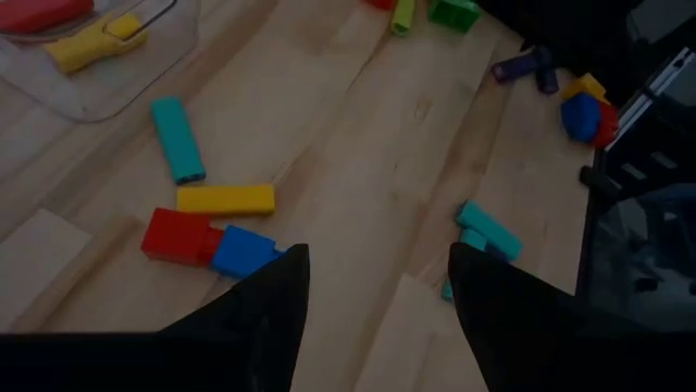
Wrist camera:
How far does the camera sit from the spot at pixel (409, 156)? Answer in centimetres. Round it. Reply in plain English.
The spot at pixel (409, 156) has a depth from the camera of 38 centimetres.
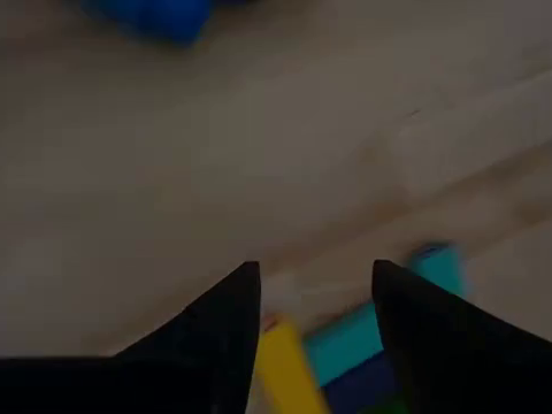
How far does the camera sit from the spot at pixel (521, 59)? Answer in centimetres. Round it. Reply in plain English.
The spot at pixel (521, 59) has a depth from the camera of 23 centimetres.
